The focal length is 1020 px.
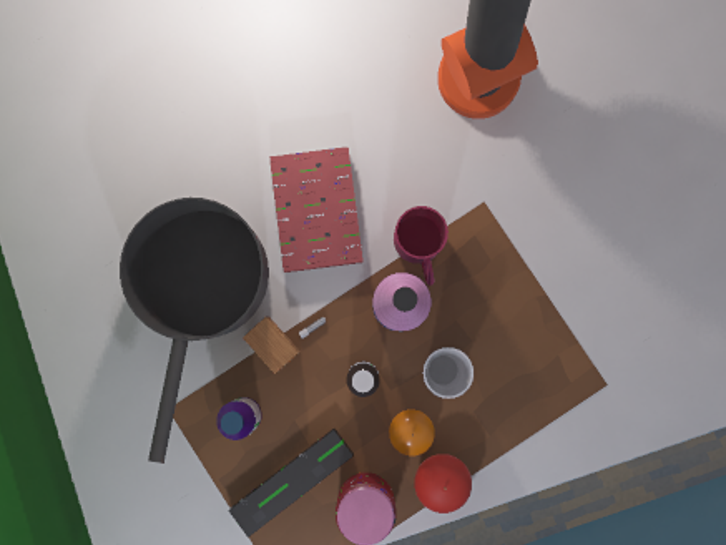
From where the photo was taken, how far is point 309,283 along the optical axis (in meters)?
1.53

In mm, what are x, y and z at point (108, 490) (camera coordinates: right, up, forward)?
(-375, -322, 1510)

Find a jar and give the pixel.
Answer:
(366, 509)

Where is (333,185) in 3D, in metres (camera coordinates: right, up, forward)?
(-0.044, 0.129, 1.504)

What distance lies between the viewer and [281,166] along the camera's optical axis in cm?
150.6

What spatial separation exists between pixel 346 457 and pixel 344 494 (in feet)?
0.28

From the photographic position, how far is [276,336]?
1.47m

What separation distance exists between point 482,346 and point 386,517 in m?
0.30

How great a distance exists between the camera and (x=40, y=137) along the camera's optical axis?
1541 mm

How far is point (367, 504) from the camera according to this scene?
1.38 meters

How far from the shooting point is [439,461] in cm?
145.0

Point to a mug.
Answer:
[421,238]

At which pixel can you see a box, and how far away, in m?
(291, 482), 1.472 m

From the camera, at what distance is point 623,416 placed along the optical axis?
1512 millimetres

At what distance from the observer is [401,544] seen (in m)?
2.23

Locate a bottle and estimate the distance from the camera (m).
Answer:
[238, 417], 1.381 m

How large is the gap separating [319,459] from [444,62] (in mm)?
611

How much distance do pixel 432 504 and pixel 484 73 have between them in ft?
1.97
